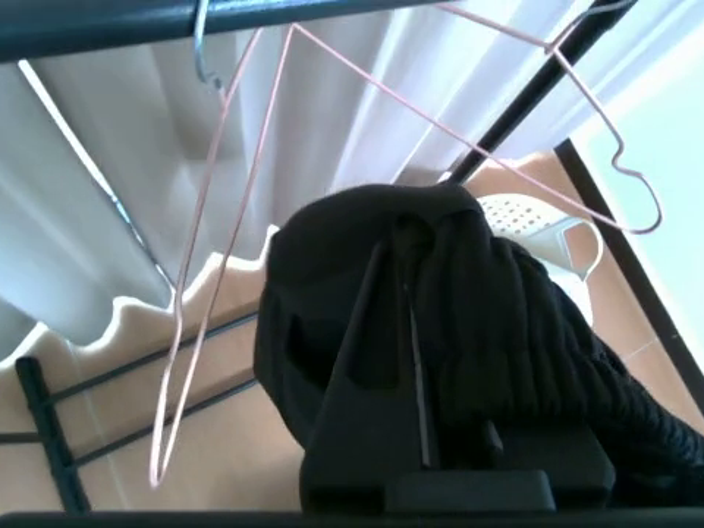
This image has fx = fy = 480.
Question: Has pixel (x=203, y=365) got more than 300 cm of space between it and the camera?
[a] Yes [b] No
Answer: [b]

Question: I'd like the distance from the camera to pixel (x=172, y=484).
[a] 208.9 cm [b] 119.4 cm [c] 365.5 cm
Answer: [b]

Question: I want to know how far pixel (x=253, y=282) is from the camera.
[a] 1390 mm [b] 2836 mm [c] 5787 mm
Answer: [a]

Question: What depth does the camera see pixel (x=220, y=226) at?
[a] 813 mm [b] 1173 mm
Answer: [b]

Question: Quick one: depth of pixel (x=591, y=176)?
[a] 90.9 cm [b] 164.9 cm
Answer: [b]

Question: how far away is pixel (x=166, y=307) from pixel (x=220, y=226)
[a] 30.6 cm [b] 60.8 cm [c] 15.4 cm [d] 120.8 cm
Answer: [a]

